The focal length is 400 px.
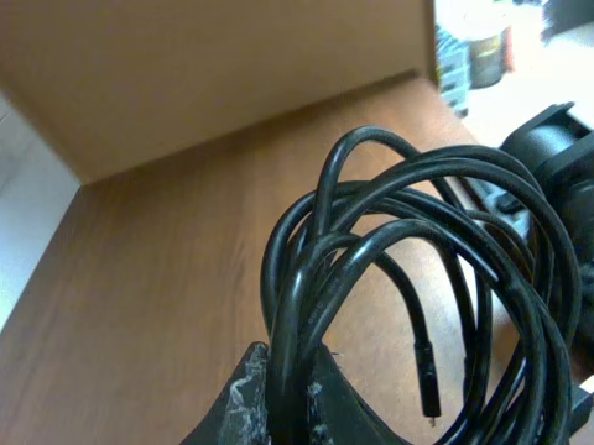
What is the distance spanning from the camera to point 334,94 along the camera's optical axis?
2.788 feet

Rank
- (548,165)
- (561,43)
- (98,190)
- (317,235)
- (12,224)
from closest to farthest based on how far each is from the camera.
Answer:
(317,235), (548,165), (12,224), (98,190), (561,43)

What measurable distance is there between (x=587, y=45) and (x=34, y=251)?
2.841 metres

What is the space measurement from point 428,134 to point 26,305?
0.730 m

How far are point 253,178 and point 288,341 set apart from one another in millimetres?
652

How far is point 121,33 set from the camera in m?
0.745

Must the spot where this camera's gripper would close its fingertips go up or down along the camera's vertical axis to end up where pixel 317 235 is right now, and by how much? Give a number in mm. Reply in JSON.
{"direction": "up", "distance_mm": 31}

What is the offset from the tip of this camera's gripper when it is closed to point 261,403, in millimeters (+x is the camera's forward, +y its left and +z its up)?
(-23, 5, 1)

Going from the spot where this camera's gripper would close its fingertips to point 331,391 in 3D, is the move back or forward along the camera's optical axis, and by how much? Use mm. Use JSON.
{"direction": "back", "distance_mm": 25}

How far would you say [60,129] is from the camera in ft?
2.833

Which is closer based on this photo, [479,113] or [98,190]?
[98,190]

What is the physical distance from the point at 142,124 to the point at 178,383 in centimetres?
60.1

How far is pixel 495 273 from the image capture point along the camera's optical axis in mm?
132

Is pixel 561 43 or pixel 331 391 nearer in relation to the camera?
pixel 331 391

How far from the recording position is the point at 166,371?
48.0cm

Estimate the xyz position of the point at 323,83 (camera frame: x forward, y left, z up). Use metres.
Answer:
(0.831, -0.055, 0.288)

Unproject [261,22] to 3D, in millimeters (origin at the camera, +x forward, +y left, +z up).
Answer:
(747, 66, 373)

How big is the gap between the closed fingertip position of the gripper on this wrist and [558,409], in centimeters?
9.2

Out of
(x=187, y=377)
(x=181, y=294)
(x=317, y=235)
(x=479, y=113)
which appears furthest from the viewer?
(x=479, y=113)

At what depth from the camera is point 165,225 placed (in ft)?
2.323

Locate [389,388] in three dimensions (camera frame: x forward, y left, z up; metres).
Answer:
(0.382, -0.088, -0.159)

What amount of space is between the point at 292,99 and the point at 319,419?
84.1 centimetres

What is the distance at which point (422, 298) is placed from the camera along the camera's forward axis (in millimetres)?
440

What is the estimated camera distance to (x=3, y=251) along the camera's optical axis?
689 mm

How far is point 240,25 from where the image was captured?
2.449 ft

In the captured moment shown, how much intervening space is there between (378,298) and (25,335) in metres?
0.545
